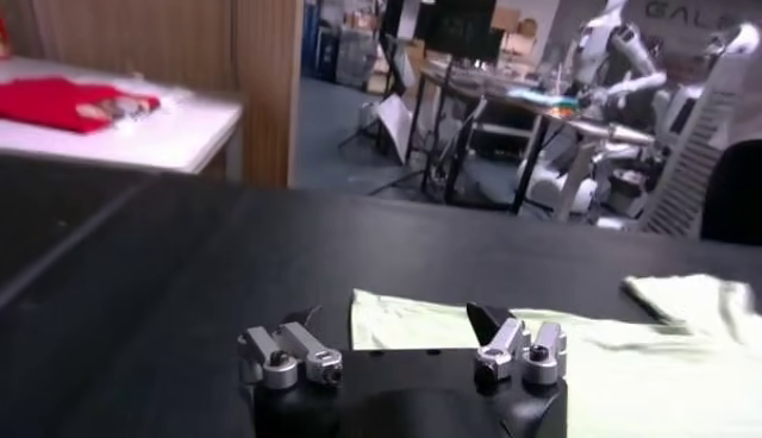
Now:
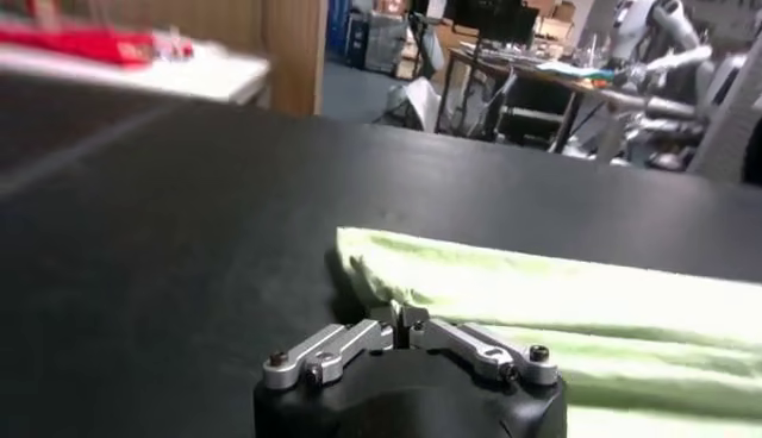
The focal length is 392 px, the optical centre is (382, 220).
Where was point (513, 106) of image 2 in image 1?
[483, 122]
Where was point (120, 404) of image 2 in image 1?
out of view
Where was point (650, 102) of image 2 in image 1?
[615, 133]
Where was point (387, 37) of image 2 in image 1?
[358, 51]
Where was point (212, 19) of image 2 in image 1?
[179, 56]
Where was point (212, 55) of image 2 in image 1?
[179, 104]
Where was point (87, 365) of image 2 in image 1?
out of view
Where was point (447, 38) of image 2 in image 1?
[417, 57]
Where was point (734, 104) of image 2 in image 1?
[691, 137]
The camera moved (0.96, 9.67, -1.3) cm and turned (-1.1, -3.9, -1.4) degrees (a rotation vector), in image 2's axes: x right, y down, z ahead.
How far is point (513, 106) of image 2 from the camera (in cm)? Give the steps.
Same point in image 1: (483, 122)
Lens distortion: small
Corrected for the turn = (483, 122) rotated by (1.1, 3.9, 1.4) degrees = (515, 115)
Disparity in y = 115 - 106 = 9 px, too small to triangulate
Depth ≈ 388.2 cm
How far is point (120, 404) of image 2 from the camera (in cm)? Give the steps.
Same point in image 1: out of view, so can't triangulate
Depth ≈ 16.7 cm
